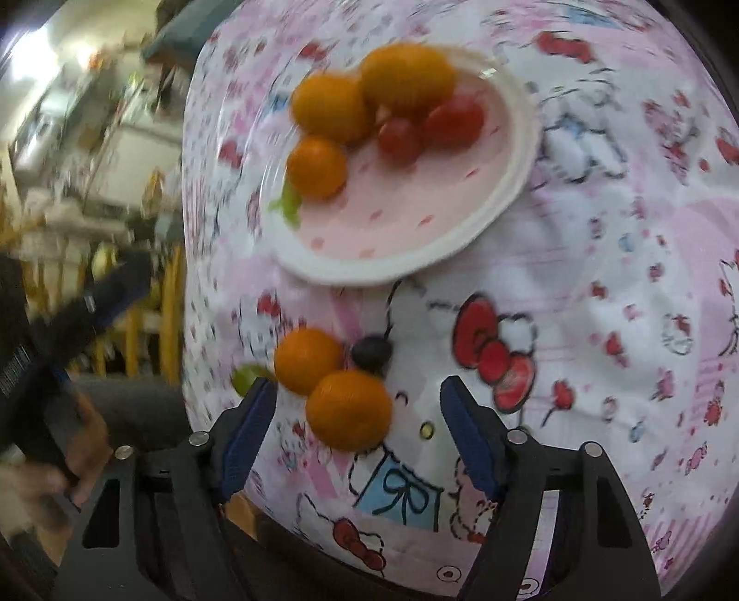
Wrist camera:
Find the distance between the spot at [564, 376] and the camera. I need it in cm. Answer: 9.8 centimeters
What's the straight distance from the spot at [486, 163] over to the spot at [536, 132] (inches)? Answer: 1.5 inches
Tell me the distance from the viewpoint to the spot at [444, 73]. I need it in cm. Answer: 12.2 centimeters
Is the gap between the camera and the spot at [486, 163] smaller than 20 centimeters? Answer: Yes
